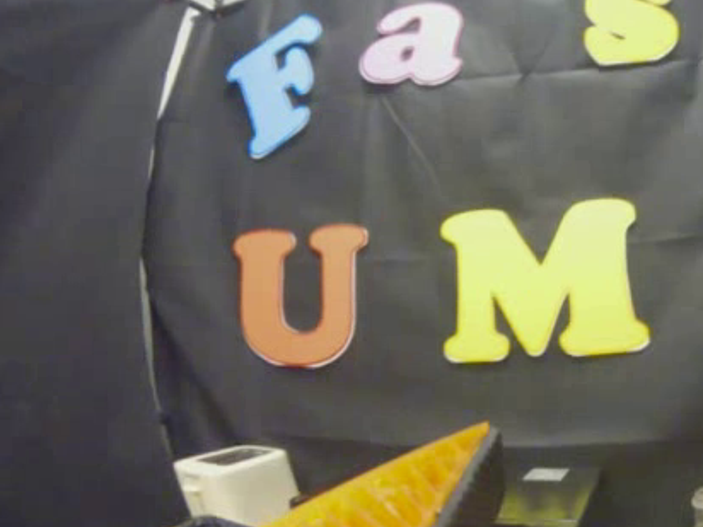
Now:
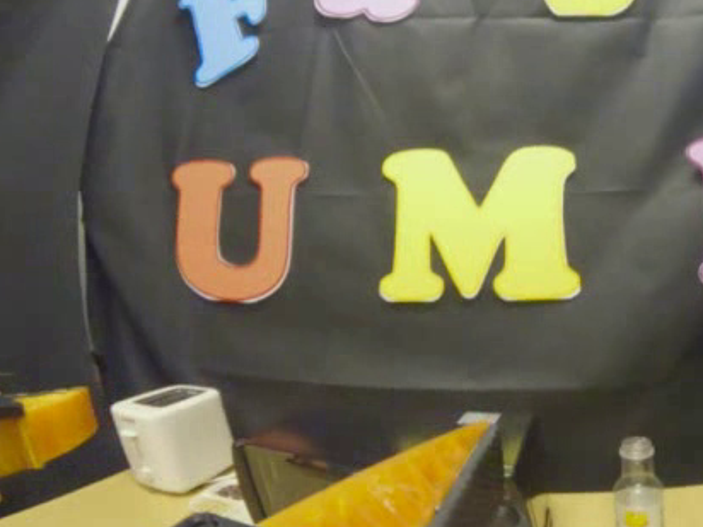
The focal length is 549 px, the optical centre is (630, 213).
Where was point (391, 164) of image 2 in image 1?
[449, 226]
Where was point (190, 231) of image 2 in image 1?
[254, 299]
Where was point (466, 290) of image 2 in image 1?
[533, 348]
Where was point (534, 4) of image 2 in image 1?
[578, 55]
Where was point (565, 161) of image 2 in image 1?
[625, 211]
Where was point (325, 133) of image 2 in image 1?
[382, 200]
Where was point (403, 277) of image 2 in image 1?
[468, 337]
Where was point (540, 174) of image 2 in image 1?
[600, 227]
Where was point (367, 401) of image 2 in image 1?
hidden
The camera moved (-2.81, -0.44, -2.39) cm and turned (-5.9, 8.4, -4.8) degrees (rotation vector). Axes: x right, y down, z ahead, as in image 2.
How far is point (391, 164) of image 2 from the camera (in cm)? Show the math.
Match in image 1: (449, 226)
Lens distortion: too large to triangulate
Depth ≈ 92.2 cm
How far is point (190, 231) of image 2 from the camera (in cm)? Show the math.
Match in image 1: (254, 299)
Lens distortion: too large to triangulate
Depth ≈ 79.0 cm
